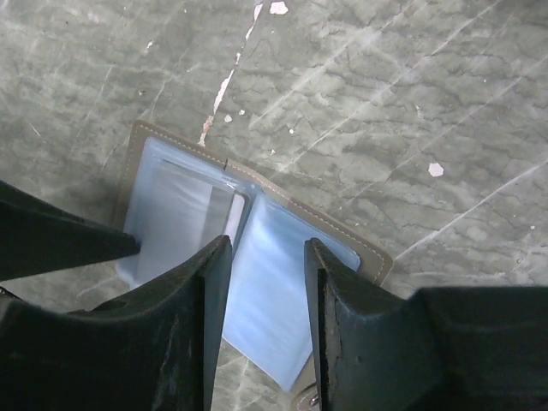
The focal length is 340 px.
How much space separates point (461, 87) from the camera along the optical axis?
0.158m

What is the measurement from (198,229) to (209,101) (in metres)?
0.074

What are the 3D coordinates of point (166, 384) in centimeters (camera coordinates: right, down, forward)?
(-2.3, 3.7, 6.8)

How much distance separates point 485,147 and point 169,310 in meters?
0.161

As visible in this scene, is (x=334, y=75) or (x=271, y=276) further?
(x=271, y=276)

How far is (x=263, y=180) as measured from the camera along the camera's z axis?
0.188 metres

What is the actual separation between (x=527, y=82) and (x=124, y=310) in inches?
7.24

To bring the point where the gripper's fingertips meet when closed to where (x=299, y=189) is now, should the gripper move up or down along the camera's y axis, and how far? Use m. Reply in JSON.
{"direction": "up", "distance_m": 0.024}

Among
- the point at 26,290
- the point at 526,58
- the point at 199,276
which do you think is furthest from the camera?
the point at 26,290

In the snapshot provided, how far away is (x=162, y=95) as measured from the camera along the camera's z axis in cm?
18.9

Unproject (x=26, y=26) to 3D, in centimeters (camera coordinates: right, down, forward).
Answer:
(-14.8, -10.3, 19.5)

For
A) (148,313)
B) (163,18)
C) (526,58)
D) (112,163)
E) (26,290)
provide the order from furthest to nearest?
(26,290)
(112,163)
(163,18)
(526,58)
(148,313)

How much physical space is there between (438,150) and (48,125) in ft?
0.751

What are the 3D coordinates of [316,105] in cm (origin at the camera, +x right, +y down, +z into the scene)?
(1.8, -5.0, 17.3)

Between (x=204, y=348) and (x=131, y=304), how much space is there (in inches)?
1.22

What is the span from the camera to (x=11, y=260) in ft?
0.560

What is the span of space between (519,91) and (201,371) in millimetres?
175

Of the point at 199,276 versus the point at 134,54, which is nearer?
the point at 199,276

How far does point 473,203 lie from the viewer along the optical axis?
0.169 m

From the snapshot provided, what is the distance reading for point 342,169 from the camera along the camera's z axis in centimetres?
17.8

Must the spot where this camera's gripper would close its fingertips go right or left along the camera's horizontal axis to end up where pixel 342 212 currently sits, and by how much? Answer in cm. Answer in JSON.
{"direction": "right", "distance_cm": 3.7}

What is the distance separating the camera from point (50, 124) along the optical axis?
20.8 centimetres

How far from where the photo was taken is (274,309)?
19.8 cm

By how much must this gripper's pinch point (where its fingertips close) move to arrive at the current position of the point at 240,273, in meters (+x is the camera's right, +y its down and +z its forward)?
(-0.020, 0.024, 0.048)

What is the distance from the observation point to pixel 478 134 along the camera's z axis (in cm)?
16.1

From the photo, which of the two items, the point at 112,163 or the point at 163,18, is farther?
the point at 112,163

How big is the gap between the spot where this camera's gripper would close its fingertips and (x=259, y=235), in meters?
0.041
